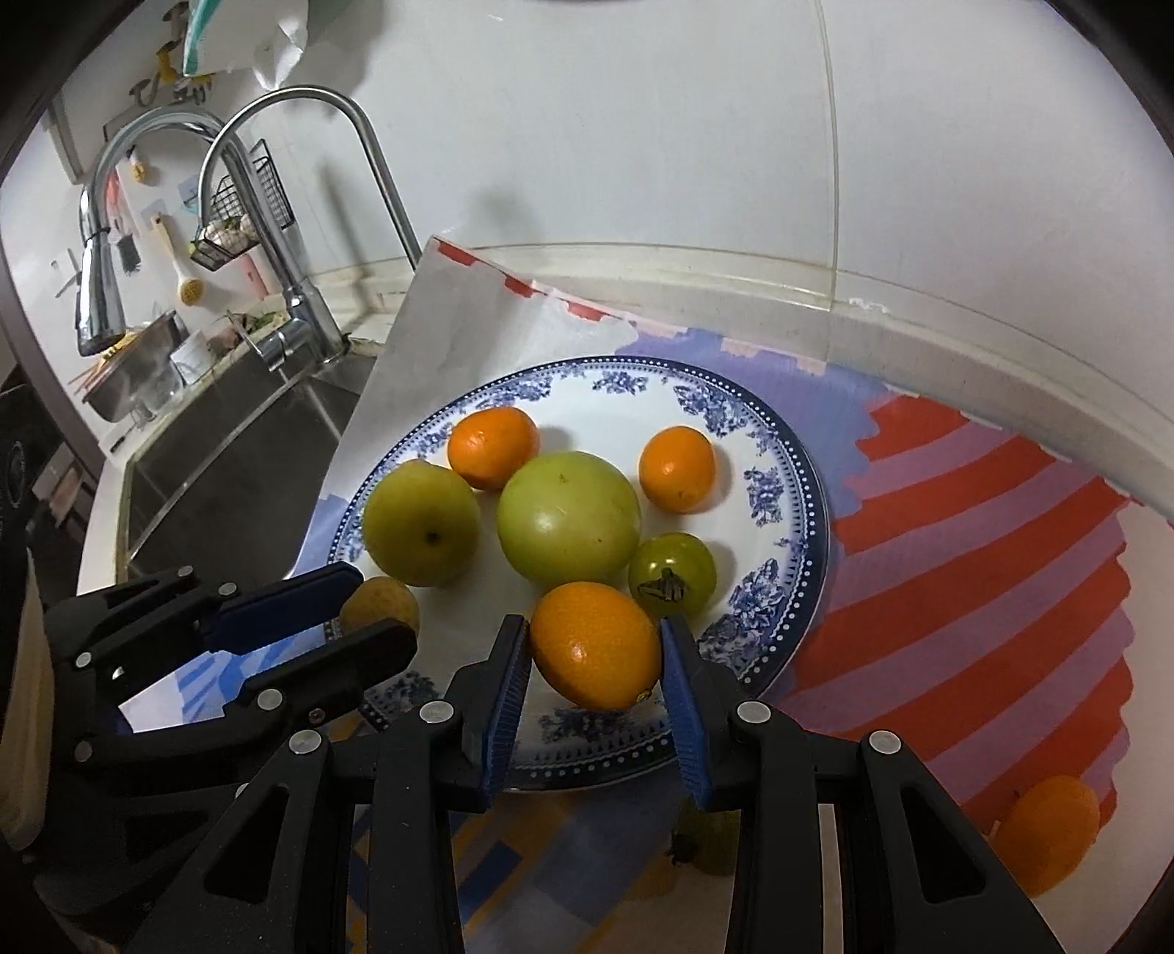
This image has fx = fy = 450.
Input: Do you know how wide the smaller orange at 679,468 is? Answer in millimeters. Roughly is fine.
Output: 30
Input: I need to know which is nearer the camera, the faucet at 312,326 or the blue-patterned plate.
Output: blue-patterned plate
Input: Find the real distance, not the image one, between the faucet at 312,326 and the blue-patterned plate at 764,521. Answer in millimeters. Roughly is fine.
Output: 494
